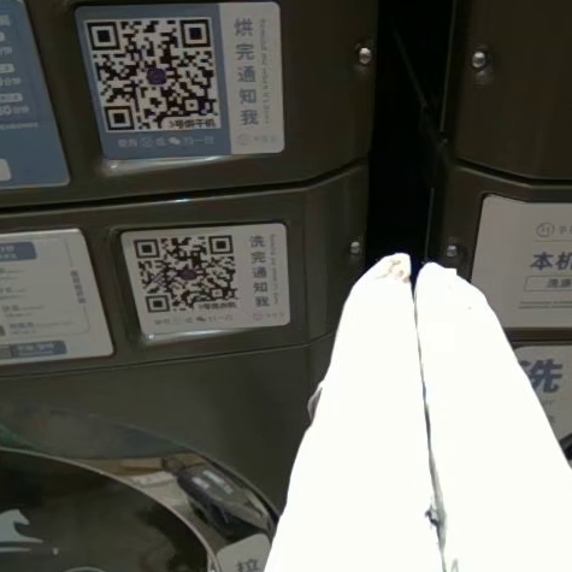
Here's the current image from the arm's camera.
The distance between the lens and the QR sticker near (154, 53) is 40 centimetres.
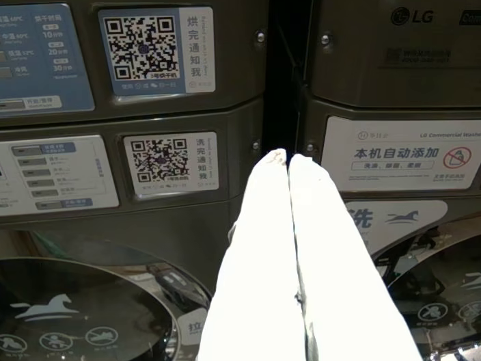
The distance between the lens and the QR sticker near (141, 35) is 41 centimetres.
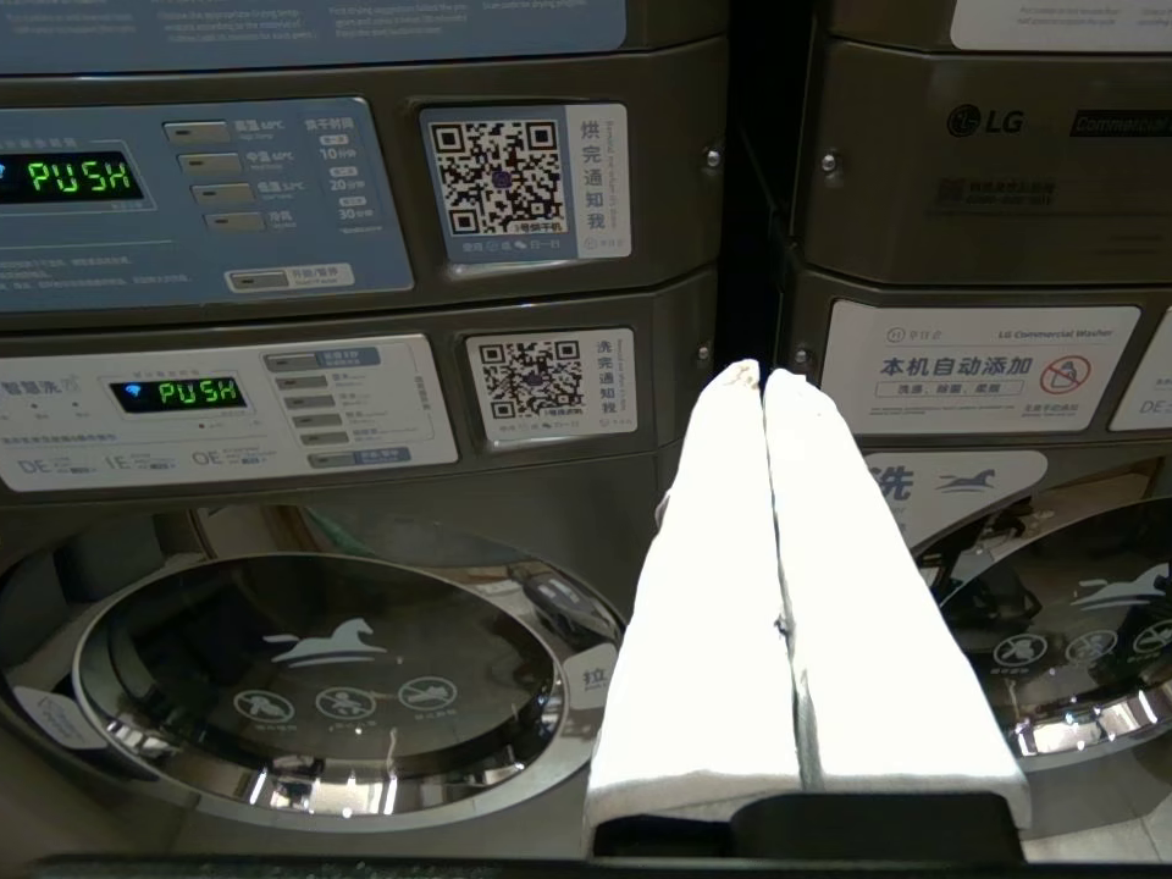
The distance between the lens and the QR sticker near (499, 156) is 40 centimetres.
